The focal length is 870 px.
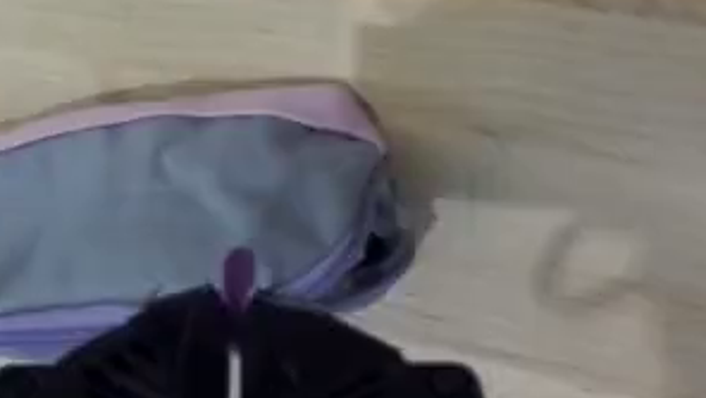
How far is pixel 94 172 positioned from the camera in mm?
282

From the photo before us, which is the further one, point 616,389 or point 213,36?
point 616,389

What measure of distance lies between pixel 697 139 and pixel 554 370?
101 mm

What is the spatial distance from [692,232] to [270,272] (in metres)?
0.15

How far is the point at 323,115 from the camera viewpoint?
0.29m

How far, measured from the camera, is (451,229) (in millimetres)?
325

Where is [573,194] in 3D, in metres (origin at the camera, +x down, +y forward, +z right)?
(-0.001, 0.310, 0.073)

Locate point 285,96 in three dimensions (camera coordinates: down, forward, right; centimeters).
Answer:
(-3.5, 30.0, -2.4)

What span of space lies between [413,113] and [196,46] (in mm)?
81

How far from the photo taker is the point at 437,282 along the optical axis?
33.5 cm

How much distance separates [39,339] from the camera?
0.26 metres

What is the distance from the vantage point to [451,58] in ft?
0.98

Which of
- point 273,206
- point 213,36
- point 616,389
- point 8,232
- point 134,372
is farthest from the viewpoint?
point 616,389

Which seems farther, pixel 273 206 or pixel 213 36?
pixel 213 36

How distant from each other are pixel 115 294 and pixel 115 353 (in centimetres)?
10.2

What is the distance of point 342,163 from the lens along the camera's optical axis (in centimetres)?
27.6

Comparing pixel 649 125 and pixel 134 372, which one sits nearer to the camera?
pixel 134 372

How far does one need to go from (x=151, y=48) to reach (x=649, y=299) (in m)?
0.20

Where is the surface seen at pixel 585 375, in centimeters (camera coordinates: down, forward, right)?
(6.6, 33.9, 8.5)

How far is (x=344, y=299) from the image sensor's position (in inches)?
10.47

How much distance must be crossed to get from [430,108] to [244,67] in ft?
0.22

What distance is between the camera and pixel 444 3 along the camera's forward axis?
0.29 metres

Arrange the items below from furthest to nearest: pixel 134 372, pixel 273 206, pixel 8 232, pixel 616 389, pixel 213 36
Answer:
1. pixel 616 389
2. pixel 213 36
3. pixel 8 232
4. pixel 273 206
5. pixel 134 372
